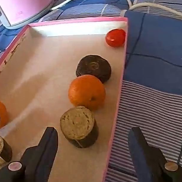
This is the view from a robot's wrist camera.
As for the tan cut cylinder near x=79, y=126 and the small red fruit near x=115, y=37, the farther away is the small red fruit.
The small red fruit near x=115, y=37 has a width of 2.9 centimeters.
